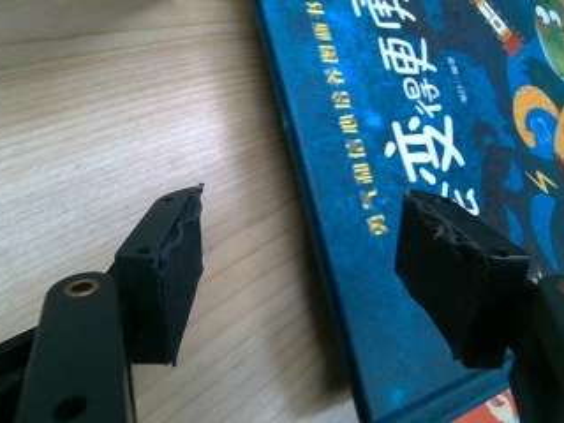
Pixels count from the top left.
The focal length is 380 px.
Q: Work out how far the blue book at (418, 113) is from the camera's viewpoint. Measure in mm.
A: 159
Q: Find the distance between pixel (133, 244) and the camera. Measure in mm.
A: 73
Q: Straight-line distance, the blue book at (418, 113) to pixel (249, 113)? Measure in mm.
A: 69
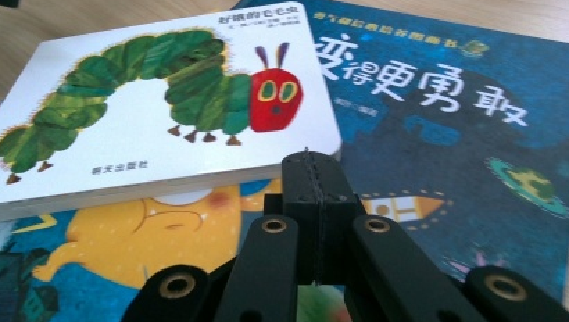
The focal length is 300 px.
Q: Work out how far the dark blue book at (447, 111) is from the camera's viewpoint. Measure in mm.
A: 146
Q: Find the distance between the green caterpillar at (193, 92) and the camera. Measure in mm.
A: 156
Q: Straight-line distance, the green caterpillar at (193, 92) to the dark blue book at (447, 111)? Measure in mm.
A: 128
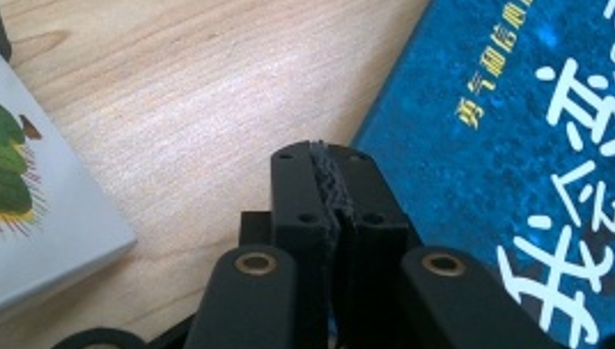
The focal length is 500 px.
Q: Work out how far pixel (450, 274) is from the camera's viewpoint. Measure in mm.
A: 73
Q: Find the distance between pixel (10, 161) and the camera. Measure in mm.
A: 86
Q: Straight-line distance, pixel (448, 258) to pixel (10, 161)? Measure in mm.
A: 77
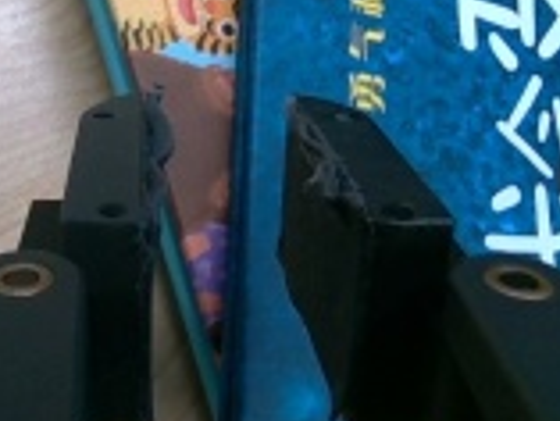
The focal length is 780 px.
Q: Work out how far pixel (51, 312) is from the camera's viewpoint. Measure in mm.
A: 65
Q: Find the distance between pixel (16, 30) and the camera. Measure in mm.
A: 137
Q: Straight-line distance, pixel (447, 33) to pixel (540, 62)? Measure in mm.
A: 24
